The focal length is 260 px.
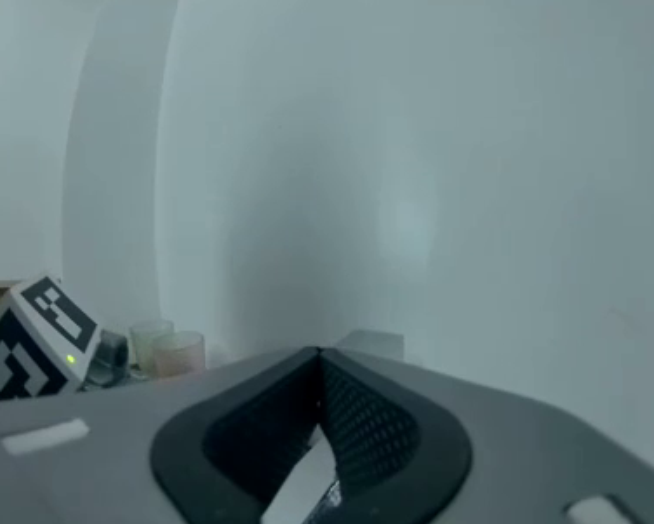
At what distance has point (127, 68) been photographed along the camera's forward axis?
0.39 metres

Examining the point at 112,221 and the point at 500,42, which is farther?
the point at 112,221

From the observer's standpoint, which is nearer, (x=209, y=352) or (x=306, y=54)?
(x=306, y=54)

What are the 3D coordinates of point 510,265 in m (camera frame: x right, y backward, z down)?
(0.134, -0.173, 0.006)

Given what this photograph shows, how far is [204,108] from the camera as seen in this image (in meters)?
0.37

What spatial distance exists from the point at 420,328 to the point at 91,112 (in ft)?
2.17

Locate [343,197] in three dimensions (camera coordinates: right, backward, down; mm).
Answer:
(16, -247, -62)

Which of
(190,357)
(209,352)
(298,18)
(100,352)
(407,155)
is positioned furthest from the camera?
(209,352)

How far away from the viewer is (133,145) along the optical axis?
0.44 metres

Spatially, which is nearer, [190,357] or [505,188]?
[505,188]

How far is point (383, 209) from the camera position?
226mm

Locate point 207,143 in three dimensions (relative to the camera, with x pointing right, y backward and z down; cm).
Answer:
(-19.0, -36.5, -18.3)

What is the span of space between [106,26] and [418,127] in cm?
70.5

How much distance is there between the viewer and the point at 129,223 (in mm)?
450

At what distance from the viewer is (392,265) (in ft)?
0.75

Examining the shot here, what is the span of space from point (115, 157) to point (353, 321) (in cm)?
54.4

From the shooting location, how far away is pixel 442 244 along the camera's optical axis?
0.658ft

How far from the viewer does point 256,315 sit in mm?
335

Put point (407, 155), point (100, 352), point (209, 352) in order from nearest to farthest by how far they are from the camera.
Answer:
point (100, 352)
point (407, 155)
point (209, 352)

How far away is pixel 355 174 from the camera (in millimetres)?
237

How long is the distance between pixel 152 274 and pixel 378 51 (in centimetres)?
55.6

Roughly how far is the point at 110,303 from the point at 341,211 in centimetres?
48.7

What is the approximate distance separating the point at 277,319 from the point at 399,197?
19.9cm
